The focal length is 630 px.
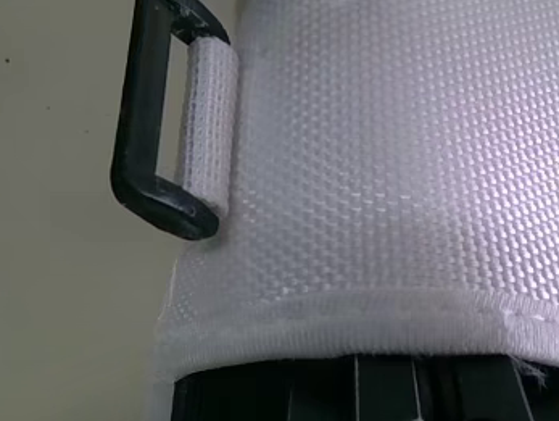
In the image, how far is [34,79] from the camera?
0.14 metres

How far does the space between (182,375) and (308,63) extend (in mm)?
43

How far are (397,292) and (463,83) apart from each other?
3.3cm

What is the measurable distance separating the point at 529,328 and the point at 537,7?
0.181 feet

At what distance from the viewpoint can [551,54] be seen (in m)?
0.09

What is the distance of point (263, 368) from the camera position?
7.2 centimetres

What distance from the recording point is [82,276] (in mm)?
120

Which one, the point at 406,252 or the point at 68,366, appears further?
the point at 68,366

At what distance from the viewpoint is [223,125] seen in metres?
0.08

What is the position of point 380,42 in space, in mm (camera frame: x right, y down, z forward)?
(14, -23, 85)

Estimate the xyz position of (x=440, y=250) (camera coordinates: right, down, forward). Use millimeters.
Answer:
(18, 4, 68)

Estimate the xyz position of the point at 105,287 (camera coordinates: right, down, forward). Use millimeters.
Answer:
(-31, 14, 120)

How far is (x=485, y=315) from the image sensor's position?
6.4 centimetres

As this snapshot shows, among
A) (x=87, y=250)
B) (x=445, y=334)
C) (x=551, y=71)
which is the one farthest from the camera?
(x=87, y=250)

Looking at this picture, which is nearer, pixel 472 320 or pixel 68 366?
pixel 472 320

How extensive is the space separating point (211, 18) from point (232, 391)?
5.1 centimetres

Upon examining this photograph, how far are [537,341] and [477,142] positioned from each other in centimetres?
2.6

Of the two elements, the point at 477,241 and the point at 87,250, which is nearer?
the point at 477,241

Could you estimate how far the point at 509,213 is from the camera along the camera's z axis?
7.2cm

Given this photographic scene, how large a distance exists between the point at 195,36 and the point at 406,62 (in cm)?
3.0

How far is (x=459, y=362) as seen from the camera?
63mm

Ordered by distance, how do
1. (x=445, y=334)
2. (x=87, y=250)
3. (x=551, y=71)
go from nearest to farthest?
(x=445, y=334) → (x=551, y=71) → (x=87, y=250)

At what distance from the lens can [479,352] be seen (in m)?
0.06
